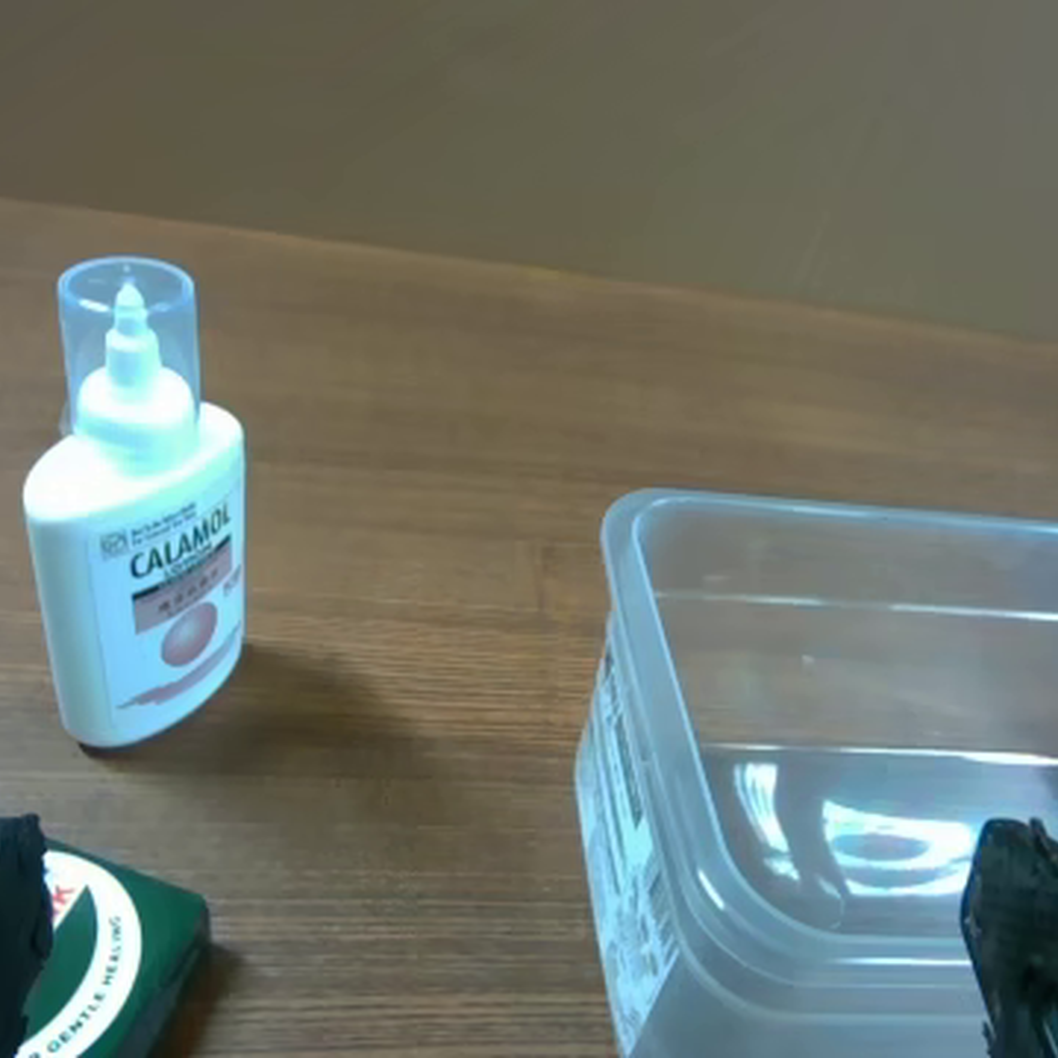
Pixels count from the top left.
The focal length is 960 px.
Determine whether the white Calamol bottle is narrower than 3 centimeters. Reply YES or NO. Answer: NO
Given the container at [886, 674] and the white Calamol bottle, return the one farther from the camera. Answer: the container
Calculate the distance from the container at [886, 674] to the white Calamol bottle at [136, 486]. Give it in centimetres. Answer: around 22.7 centimeters
